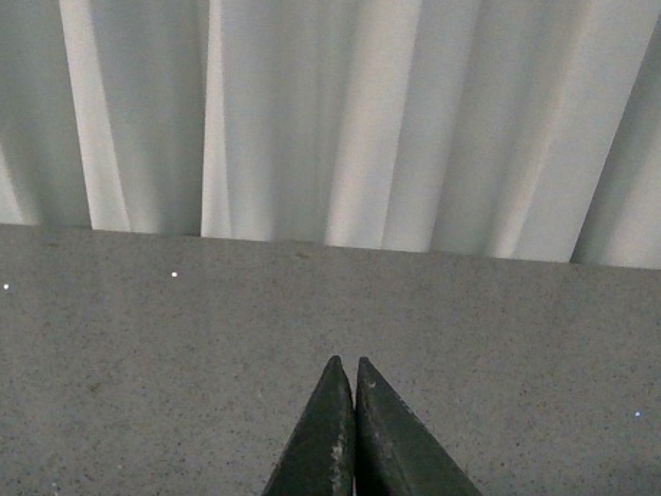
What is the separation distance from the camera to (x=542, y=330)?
1.869ft

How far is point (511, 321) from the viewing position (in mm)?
579

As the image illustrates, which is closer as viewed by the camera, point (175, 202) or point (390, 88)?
point (390, 88)

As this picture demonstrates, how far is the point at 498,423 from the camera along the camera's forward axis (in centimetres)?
45.9

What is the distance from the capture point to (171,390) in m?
0.455

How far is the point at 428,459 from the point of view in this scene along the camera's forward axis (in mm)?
74

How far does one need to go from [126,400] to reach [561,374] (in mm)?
372

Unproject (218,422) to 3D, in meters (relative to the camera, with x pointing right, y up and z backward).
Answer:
(-0.086, -0.134, -0.432)

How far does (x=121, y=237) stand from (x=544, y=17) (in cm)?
50.6

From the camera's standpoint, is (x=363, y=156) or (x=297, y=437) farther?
(x=363, y=156)

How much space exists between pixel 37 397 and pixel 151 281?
0.589ft

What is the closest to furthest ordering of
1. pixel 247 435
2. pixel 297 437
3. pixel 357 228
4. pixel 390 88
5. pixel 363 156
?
pixel 297 437 → pixel 247 435 → pixel 390 88 → pixel 363 156 → pixel 357 228

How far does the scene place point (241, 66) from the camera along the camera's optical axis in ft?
1.817

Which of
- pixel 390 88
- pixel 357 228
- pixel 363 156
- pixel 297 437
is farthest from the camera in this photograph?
pixel 357 228

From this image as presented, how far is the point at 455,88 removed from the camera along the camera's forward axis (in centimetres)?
58.1

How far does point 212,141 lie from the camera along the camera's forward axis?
0.597 meters

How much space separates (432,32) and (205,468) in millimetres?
430

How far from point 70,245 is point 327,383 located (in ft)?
2.039

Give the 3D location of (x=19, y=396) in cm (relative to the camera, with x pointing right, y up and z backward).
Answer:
(-24.7, -11.8, -43.3)

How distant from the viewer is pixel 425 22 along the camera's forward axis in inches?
21.31

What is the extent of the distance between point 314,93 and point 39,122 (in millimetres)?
306

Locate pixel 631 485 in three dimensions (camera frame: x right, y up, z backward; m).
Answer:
(0.212, -0.168, -0.416)

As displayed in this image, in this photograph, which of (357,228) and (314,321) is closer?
(314,321)
